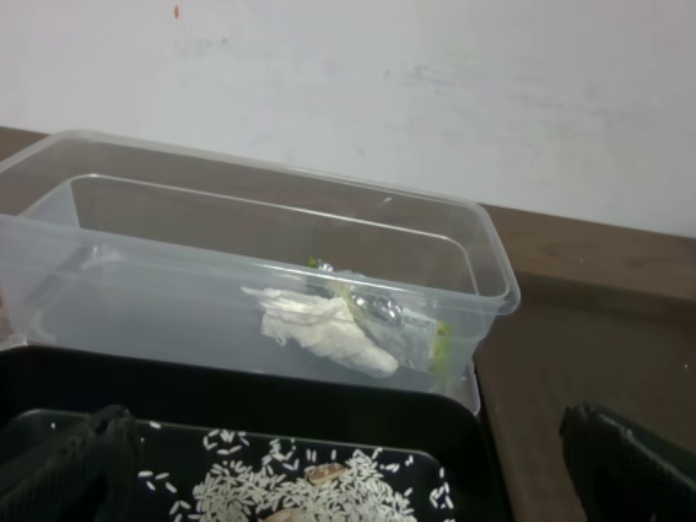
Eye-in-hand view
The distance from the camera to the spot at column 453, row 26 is 509 mm.
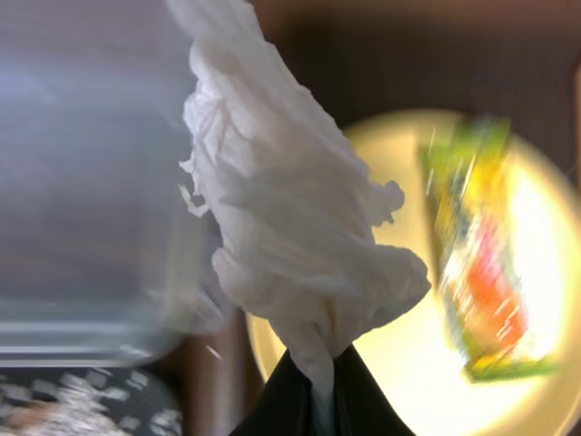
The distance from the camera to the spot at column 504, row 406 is 204 mm.
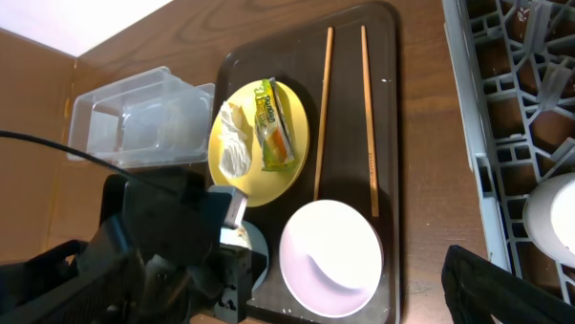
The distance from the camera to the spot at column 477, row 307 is 82 mm.
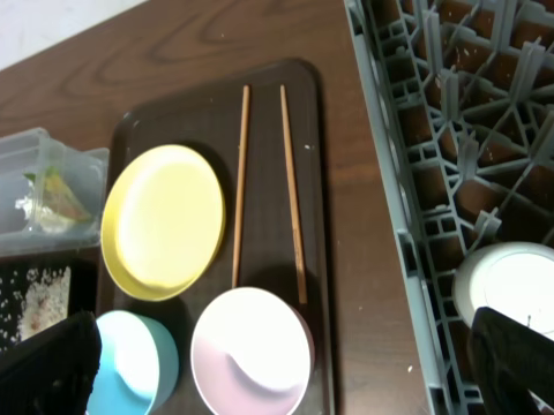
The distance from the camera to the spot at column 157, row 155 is 461 mm.
